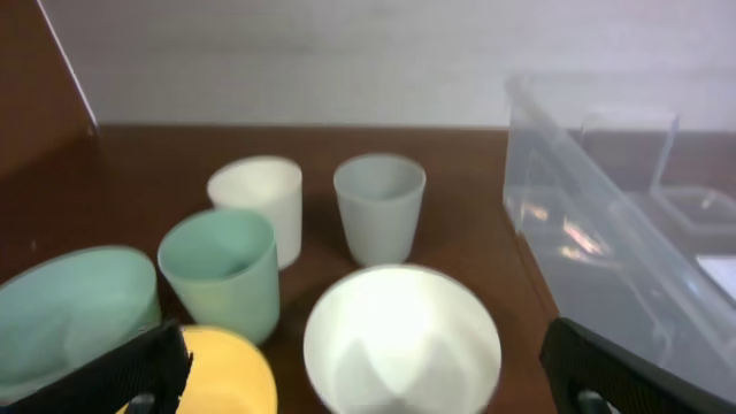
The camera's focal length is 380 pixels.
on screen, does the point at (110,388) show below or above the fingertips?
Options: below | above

below

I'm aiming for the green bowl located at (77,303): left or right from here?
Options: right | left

left

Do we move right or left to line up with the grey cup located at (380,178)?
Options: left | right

right

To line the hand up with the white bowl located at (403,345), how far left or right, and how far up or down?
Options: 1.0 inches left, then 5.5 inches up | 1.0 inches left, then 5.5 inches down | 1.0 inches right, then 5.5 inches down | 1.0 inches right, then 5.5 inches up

1.0 inches right, then 5.5 inches down

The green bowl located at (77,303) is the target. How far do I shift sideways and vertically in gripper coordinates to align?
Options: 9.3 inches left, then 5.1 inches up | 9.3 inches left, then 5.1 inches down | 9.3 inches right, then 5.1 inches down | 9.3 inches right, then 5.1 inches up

9.3 inches left, then 5.1 inches down

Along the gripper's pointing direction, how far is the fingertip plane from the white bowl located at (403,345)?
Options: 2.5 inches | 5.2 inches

5.2 inches

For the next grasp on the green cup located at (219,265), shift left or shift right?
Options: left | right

left

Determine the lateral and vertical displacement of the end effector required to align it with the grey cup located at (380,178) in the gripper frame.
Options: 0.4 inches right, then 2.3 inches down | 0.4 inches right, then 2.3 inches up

0.4 inches right, then 2.3 inches down

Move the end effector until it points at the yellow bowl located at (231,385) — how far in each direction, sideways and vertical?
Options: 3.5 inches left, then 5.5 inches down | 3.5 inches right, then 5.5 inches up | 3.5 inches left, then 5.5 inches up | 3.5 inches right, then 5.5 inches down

3.5 inches left, then 5.5 inches down

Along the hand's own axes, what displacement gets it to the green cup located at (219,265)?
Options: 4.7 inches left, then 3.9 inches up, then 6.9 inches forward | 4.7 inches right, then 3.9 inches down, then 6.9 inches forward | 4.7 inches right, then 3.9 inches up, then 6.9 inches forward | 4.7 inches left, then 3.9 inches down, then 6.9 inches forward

4.7 inches left, then 3.9 inches down, then 6.9 inches forward

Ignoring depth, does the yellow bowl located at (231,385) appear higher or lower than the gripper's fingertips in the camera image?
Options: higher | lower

lower

